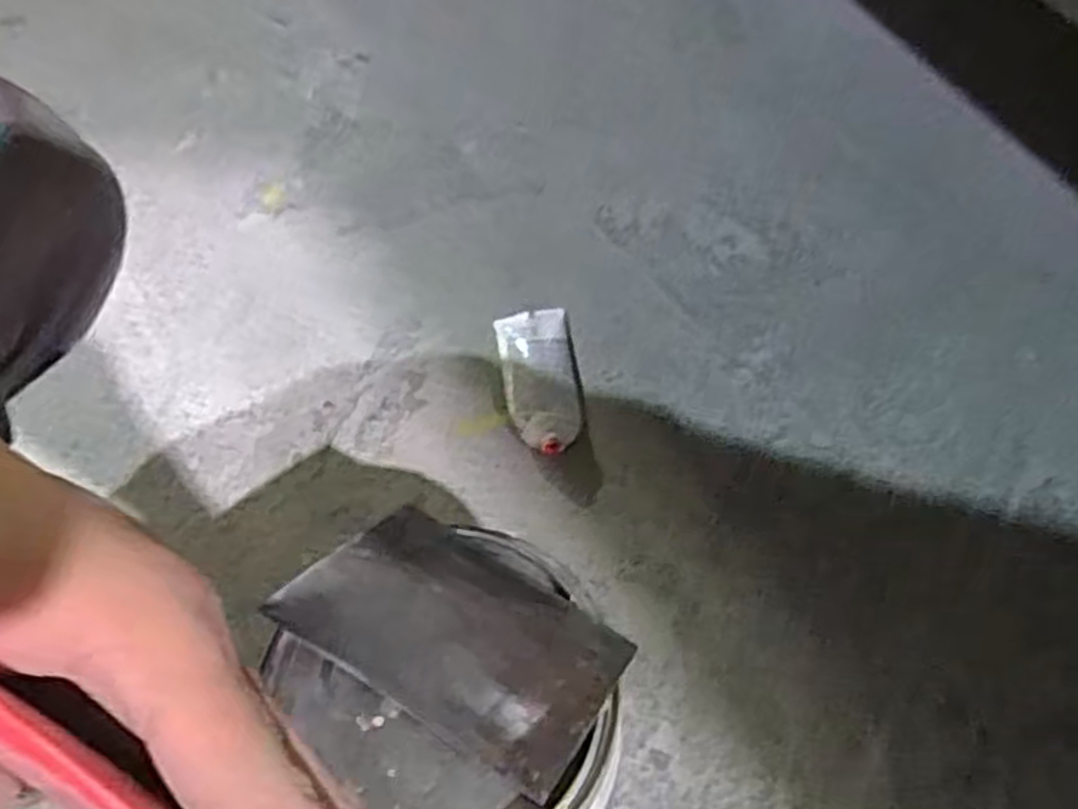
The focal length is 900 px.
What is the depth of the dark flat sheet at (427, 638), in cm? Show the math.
Endpoints: (299, 574), (579, 751)
True size ≈ 14.3 cm
Size in pixels = √((579 − 299)² + (751 − 574)²) = 331 px
Distance from the camera = focal length × true size / size in pixels = 900 × 14.3 / 331 = 38.9 cm
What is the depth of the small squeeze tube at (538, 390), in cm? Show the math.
Endpoints: (529, 310), (554, 454)
True size ≈ 9.0 cm
Size in pixels = √((554 − 529)² + (454 − 310)²) = 146 px
Distance from the camera = focal length × true size / size in pixels = 900 × 9.0 / 146 = 55.5 cm
